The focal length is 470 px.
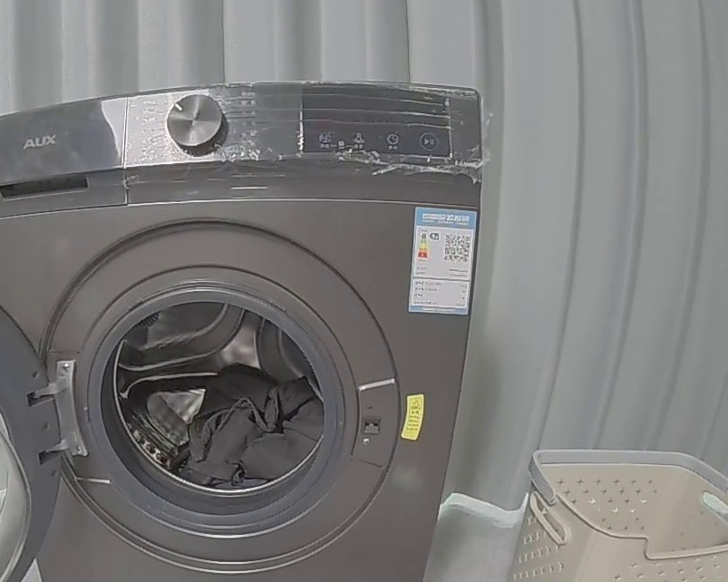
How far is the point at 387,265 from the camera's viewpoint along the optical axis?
513mm

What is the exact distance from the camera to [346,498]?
1.796 ft

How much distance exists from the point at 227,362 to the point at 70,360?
31.6 cm

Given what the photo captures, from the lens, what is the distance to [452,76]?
1.034 metres

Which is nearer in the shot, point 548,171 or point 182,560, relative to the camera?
point 182,560

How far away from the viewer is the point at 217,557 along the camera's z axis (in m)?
0.539

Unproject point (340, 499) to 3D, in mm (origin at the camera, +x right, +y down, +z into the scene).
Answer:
(-21, 254, 547)

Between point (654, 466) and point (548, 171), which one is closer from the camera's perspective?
point (654, 466)

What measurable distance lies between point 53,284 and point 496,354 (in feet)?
3.227

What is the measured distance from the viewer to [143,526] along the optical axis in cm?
52.6

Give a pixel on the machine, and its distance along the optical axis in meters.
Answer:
[229, 383], 0.744 meters

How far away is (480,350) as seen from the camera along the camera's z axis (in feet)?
3.848

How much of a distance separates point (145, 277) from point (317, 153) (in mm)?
230

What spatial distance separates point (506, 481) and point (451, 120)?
995 mm

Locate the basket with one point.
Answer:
(635, 544)

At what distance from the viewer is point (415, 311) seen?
20.59 inches

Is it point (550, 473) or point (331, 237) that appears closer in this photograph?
point (331, 237)

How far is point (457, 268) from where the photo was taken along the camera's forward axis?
0.522 m

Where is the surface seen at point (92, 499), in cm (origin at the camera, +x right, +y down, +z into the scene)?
(-35.8, 27.3, 51.7)
